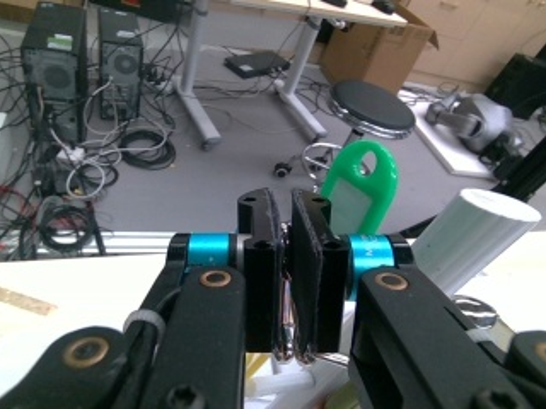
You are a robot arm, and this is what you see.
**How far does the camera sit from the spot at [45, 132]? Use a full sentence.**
The photo places the spot at [45, 132] at a depth of 1.23 metres.

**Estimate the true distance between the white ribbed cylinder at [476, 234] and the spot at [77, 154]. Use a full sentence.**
Between the white ribbed cylinder at [476, 234] and the spot at [77, 154], the distance is 1.40 metres.

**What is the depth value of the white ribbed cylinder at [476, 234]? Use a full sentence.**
The white ribbed cylinder at [476, 234] is at a depth of 0.11 metres.

